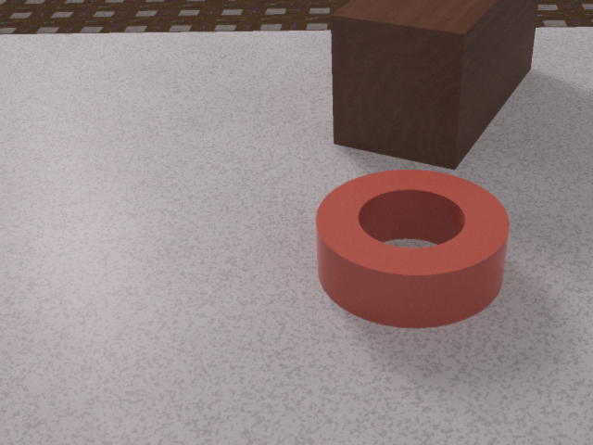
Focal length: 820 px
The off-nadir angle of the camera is 57°.
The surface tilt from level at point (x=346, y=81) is 90°.
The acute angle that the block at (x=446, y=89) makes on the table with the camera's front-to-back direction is 30°.
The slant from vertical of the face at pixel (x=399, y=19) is 90°.
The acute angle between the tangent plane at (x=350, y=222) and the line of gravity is 90°.
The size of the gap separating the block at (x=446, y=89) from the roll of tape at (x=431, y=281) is 0.035 metres.
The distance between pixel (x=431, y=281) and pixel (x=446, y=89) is 0.094 metres.
